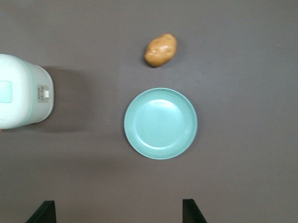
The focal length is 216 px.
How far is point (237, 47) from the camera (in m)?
0.59
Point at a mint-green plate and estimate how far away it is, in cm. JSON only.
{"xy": [160, 123], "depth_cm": 60.7}
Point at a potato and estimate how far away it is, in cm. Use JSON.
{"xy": [160, 49], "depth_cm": 54.5}
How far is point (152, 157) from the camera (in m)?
0.61
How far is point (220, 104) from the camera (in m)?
0.60
